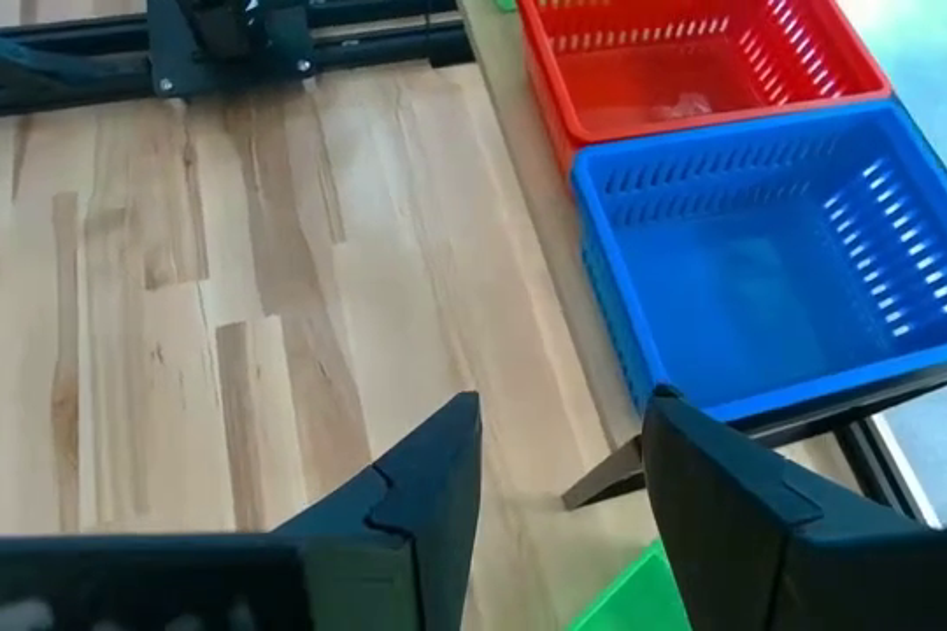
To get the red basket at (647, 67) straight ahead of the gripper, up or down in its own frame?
For pointing at the red basket at (647, 67), the required vertical shift in the end effector's frame is up.
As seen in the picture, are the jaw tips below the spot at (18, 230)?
Yes.
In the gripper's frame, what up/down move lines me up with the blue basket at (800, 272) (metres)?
The gripper's vertical error to the blue basket at (800, 272), expressed in its own frame, is 0.028m down.
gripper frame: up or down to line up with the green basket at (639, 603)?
In the gripper's own frame, pointing straight at the green basket at (639, 603) requires the gripper to move down.
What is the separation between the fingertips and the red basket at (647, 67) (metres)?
Straight-line range from the fingertips to the red basket at (647, 67): 0.327m.
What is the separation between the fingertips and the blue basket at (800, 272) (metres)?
Straight-line range from the fingertips to the blue basket at (800, 272): 0.241m.
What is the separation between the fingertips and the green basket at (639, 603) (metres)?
Straight-line range from the fingertips to the green basket at (639, 603): 0.303m.
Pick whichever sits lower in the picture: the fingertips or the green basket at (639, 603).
The green basket at (639, 603) is lower in the picture.
